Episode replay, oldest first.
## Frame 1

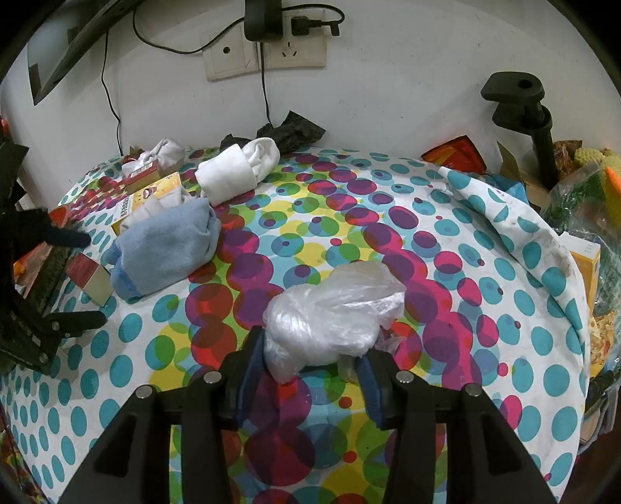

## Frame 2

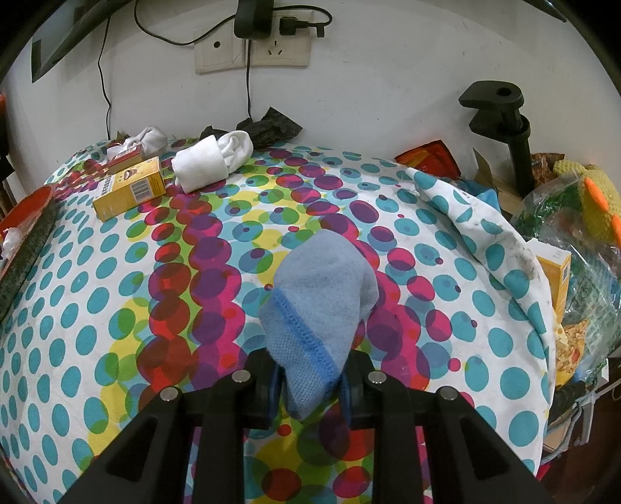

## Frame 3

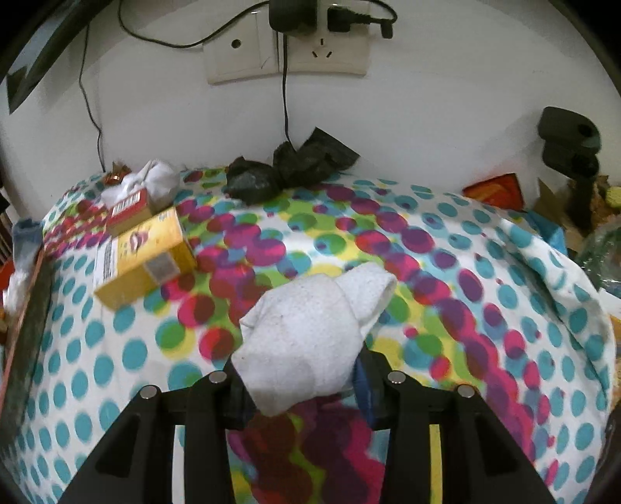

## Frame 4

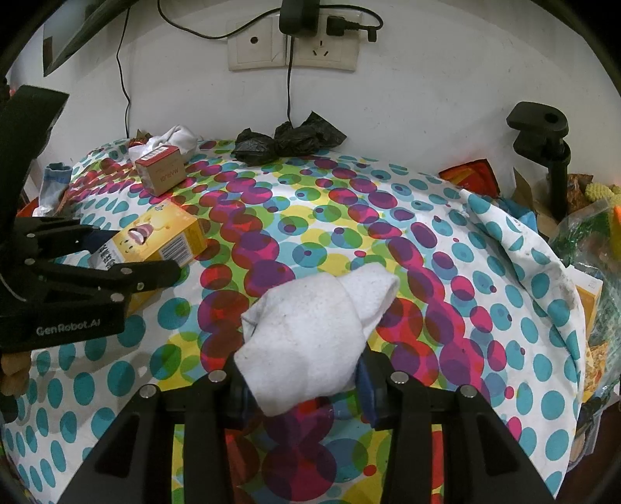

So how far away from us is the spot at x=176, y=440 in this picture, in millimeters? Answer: 88 mm
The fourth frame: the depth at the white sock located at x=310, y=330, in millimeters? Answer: 85 mm
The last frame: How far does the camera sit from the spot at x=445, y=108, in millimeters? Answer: 203 mm
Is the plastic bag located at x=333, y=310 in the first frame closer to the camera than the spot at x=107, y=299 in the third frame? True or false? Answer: true
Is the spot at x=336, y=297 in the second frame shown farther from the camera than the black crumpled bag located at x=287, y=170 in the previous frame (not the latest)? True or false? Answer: false
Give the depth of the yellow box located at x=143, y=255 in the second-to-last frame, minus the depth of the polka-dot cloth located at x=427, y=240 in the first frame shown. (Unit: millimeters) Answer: -34 mm
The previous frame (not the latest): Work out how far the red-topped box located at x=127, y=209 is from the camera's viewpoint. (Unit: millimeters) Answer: 157 mm
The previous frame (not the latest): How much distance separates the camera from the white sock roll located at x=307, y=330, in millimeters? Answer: 85 mm
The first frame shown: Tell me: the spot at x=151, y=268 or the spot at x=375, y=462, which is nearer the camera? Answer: the spot at x=375, y=462
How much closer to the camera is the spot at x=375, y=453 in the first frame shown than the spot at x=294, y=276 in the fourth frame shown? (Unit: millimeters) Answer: 73 mm
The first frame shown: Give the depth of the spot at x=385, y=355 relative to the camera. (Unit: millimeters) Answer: 86 mm
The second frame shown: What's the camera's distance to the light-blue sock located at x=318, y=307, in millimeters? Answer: 88 mm
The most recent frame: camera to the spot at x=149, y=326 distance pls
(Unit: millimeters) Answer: 129 mm
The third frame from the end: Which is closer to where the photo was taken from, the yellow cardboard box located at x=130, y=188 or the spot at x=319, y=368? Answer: the spot at x=319, y=368
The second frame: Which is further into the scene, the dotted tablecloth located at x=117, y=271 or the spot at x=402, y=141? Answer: the spot at x=402, y=141
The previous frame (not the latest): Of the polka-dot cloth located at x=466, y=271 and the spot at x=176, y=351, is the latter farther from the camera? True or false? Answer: false
